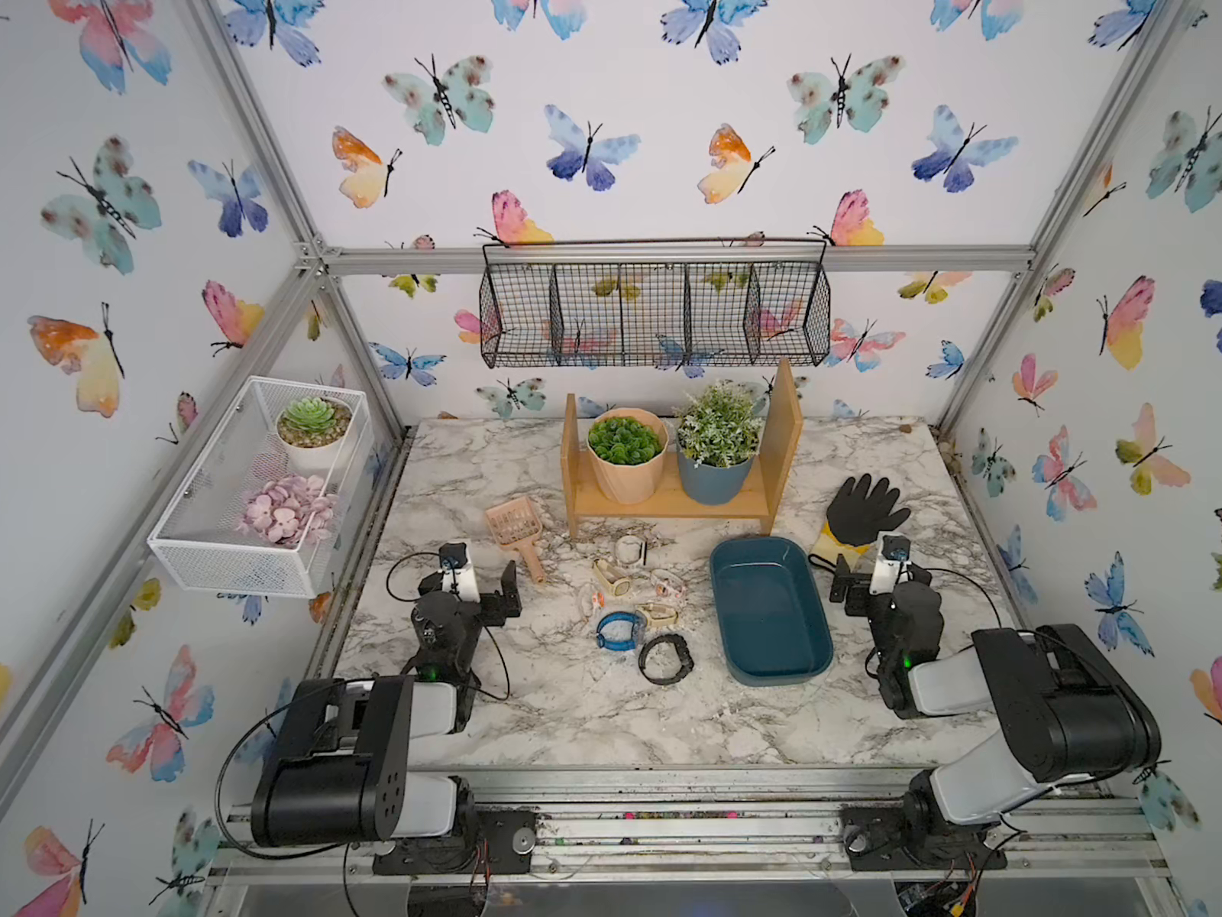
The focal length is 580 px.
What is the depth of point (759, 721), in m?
0.855
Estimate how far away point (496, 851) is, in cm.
74.0
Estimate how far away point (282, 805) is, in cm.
42.7
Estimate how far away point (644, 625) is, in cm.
93.0
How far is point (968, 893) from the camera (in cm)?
72.0
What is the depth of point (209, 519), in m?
0.643
